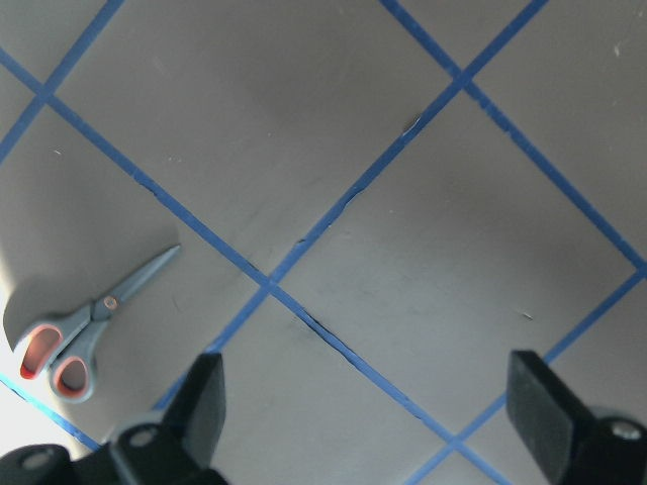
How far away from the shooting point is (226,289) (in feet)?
1.35

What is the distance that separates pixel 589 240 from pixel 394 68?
0.730ft

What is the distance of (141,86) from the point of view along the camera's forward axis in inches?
14.66

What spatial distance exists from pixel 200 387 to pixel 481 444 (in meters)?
0.41

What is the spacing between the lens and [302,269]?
1.342 feet

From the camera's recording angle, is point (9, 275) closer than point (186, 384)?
No

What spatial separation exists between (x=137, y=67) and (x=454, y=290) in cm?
31.9

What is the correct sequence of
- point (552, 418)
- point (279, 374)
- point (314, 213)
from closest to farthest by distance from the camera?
point (552, 418), point (314, 213), point (279, 374)

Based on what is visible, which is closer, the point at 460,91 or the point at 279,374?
the point at 460,91

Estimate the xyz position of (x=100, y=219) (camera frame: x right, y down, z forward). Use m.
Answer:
(-0.195, -0.018, 0.397)

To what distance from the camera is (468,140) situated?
38.4 centimetres

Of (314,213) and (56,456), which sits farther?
(314,213)

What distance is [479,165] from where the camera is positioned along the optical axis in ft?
1.28

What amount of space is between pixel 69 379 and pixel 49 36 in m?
0.29

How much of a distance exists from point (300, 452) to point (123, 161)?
1.018ft

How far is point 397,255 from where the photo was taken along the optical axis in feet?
1.33

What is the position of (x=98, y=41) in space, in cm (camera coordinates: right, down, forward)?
(-18.1, -15.4, 36.5)

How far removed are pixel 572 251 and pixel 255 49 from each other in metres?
0.31

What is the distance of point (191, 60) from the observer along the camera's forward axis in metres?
0.37

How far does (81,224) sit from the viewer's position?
398 mm

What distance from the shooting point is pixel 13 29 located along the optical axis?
362 millimetres

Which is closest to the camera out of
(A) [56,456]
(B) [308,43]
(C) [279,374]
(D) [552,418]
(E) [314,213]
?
(A) [56,456]

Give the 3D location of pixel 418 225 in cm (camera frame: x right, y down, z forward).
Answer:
(7.3, -1.3, 40.1)
